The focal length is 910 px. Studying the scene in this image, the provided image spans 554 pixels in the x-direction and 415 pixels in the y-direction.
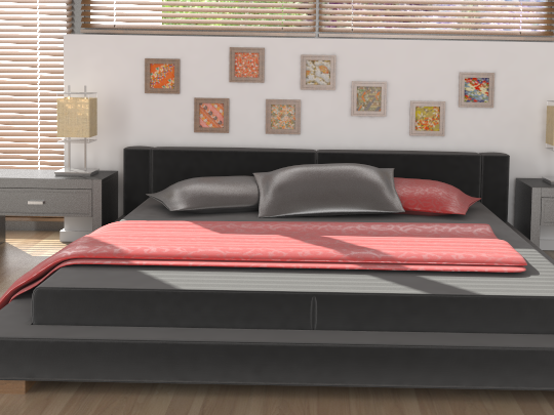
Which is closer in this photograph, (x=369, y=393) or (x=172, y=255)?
(x=369, y=393)

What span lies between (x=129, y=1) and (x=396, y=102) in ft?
5.63

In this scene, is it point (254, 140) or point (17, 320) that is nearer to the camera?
point (17, 320)

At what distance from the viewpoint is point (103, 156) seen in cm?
529

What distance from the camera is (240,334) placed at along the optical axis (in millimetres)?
2958

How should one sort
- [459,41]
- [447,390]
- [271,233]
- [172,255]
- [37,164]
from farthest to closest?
[37,164] → [459,41] → [271,233] → [172,255] → [447,390]

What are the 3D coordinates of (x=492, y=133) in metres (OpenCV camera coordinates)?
(1.24, -0.42, 5.17)

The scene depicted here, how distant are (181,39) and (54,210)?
1.19m

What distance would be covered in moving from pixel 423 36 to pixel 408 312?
109 inches

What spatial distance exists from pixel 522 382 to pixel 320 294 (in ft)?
2.27

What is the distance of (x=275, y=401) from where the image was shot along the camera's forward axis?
2.91 metres

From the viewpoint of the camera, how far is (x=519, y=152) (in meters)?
5.18

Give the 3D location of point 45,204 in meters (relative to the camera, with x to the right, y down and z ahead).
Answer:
(-1.23, -0.02, 4.90)

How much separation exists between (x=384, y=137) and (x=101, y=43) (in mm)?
1710

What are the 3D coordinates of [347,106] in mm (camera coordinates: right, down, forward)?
(403, -583, 5182)

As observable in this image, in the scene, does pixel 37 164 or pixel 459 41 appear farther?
pixel 37 164

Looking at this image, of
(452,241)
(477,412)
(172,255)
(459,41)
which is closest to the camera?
(477,412)

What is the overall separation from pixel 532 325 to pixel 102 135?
9.99ft

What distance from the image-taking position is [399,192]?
15.0 ft

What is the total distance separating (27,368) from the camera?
2.92 metres

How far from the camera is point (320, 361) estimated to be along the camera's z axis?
287cm

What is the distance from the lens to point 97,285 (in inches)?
121

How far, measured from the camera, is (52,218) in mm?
5629
